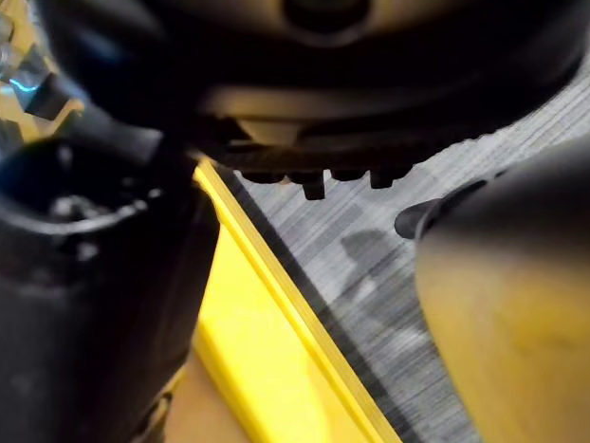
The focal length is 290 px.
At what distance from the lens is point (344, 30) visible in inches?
1.62

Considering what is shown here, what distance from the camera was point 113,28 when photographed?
39mm

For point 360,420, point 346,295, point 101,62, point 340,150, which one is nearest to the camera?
point 101,62

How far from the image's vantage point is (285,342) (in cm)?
46.7

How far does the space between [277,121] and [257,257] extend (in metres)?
0.432

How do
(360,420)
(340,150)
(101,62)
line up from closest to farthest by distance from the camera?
(101,62), (340,150), (360,420)

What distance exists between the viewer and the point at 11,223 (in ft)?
0.125

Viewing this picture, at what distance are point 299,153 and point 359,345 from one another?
0.631 metres

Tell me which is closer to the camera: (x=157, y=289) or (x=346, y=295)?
(x=157, y=289)

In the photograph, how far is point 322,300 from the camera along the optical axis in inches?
25.29

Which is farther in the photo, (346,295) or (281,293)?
(346,295)

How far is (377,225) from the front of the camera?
2.030 feet

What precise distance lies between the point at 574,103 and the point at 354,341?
62.5 cm

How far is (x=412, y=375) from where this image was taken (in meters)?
0.573

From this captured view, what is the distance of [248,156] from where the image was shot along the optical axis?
62 millimetres

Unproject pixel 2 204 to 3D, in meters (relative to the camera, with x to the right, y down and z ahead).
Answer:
(-0.038, -0.002, 0.038)

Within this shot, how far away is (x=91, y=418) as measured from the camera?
44 mm

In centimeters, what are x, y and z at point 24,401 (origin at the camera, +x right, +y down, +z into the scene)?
(-3.8, 2.5, 4.0)

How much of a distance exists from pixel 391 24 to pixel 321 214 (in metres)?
0.621

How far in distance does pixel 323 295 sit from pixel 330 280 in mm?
38

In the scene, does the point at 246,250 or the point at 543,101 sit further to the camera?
the point at 246,250

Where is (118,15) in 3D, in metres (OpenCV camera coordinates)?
(-0.023, -0.027, 0.038)
